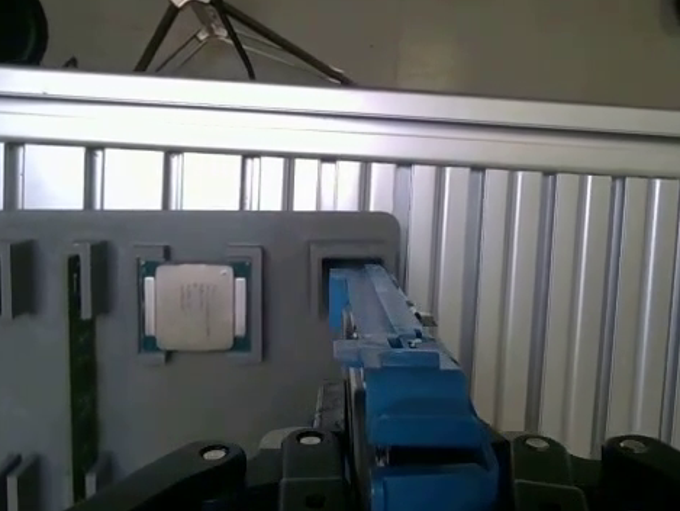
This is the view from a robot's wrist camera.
Question: i need the depth for point (109, 307)
Answer: That's 28.4 centimeters.

Question: i need the depth for point (547, 37)
Answer: That's 112.3 centimeters.

Question: i need the depth for point (19, 90)
Answer: That's 28.3 centimeters.

